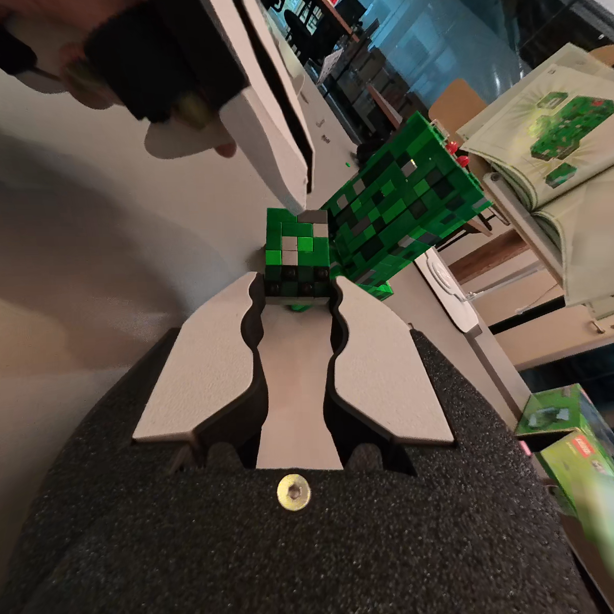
which farther point (62,224) vs point (520,285): Point (520,285).
depth order point (504,133) vs point (295,20) - farther: Point (295,20).
distance from camera to point (423,104): 3.9 metres.
camera depth of point (610,25): 2.7 metres.
Distance (point (504,133), point (520,285)): 3.6 metres.
distance between point (423,104) and point (295,20): 2.1 metres.
